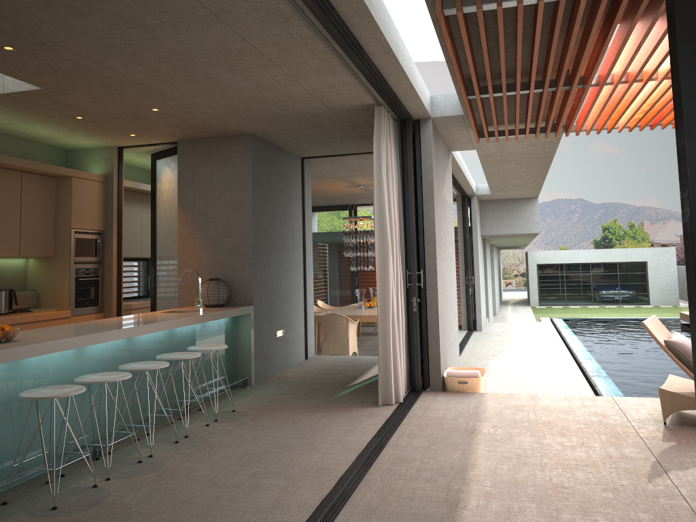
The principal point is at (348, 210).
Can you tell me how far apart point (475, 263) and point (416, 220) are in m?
8.10

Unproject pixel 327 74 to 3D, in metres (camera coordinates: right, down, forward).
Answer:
(-0.17, -1.15, 5.06)

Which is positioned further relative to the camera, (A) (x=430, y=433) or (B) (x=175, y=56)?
(A) (x=430, y=433)

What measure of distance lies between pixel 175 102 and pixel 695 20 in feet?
15.1

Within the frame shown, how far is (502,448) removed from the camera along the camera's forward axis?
441 centimetres

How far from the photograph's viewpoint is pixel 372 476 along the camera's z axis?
390cm

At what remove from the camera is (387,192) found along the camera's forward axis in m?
6.07

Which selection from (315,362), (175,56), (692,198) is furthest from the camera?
(315,362)

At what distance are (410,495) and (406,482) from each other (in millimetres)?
209

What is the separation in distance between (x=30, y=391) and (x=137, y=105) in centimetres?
301

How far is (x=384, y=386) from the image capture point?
5771 millimetres

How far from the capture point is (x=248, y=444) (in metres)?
4.59

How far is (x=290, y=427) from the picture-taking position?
504 cm

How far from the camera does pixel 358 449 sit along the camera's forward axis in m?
4.40

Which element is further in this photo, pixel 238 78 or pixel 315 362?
pixel 315 362

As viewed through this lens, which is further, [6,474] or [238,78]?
[238,78]

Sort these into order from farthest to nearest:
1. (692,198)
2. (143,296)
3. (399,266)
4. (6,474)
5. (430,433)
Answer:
(143,296), (399,266), (430,433), (6,474), (692,198)

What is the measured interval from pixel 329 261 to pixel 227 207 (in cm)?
918

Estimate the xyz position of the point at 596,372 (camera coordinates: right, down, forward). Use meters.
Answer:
(3.67, 2.38, 8.86)

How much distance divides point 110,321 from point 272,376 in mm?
2626

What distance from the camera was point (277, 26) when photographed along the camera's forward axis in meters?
4.01

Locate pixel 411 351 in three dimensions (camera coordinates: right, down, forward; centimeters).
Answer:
(68, 151, 647)

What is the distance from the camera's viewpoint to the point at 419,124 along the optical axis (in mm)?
6698
